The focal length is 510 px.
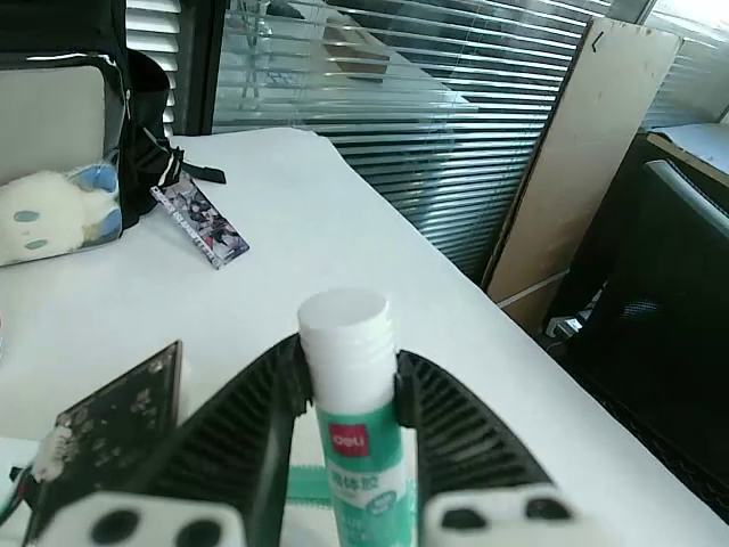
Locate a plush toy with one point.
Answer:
[46,211]

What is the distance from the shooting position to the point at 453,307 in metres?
0.558

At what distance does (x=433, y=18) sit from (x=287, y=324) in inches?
22.92

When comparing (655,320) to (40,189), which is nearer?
(40,189)

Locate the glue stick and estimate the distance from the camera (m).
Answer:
[347,400], 0.129 m

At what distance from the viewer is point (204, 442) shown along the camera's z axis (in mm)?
96

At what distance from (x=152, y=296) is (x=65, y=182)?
0.114 metres

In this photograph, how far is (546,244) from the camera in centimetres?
126.9

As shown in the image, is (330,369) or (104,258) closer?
(330,369)

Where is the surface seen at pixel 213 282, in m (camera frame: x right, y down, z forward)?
(-0.154, 0.008, 0.485)

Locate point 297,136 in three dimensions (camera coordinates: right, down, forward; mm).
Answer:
(-115, -201, 751)

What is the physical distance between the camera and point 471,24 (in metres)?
0.852

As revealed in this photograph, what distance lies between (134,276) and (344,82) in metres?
0.480

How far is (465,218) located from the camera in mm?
1190

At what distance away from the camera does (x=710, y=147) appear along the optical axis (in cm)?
129.6

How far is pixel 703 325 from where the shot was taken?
0.514 meters

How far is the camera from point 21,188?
1.288 ft

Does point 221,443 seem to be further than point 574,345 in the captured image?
No

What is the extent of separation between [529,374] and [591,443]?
0.270 ft
